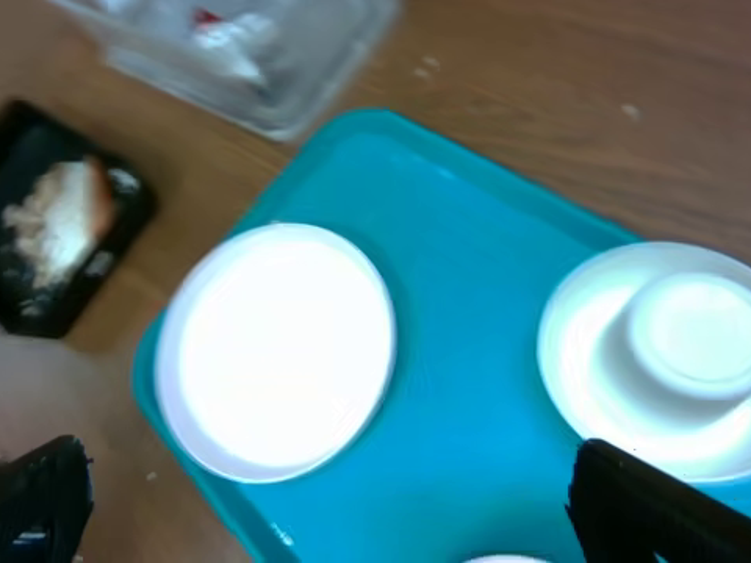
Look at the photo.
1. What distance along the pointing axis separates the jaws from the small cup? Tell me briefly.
11.4 cm.
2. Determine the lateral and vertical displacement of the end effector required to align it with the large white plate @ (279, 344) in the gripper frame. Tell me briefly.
Go 3.8 cm left and 12.8 cm down.
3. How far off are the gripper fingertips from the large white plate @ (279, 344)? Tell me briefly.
The gap is 28.2 cm.
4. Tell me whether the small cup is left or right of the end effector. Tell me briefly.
Right, I think.
